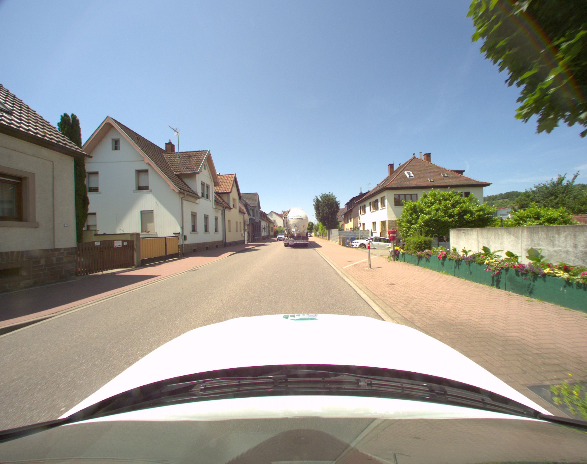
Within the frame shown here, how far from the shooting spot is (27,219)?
6.90 metres

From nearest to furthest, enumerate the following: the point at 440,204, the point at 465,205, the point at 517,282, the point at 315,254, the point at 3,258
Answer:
1. the point at 517,282
2. the point at 3,258
3. the point at 315,254
4. the point at 465,205
5. the point at 440,204

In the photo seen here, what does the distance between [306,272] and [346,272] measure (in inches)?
58.4

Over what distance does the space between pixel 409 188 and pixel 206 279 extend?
23.1 meters

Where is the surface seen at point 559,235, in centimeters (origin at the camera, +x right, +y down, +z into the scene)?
(716, 12, 600)

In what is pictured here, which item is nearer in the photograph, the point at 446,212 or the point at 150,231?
the point at 150,231

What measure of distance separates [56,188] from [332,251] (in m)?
14.3

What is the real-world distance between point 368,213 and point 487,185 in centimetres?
1315

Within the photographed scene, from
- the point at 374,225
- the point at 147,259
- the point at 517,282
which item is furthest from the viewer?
the point at 374,225

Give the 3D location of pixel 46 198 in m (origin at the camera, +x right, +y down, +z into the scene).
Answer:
(-8.36, -1.06, 7.31)

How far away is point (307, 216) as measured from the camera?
69.1ft

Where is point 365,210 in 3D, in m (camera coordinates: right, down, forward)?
(10.06, -2.98, 32.33)

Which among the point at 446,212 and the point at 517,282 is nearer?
the point at 517,282

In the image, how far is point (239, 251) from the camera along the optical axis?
18935 millimetres

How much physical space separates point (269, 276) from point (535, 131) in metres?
6.89

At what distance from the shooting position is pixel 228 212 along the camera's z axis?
25808 millimetres

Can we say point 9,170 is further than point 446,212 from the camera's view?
No

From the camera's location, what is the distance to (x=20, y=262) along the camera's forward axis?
6562mm

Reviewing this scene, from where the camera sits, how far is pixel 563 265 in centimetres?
601

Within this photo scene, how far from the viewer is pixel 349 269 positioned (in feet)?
27.7

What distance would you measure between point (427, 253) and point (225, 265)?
8.98 m

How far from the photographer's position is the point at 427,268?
7.69m

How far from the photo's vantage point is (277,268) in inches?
362
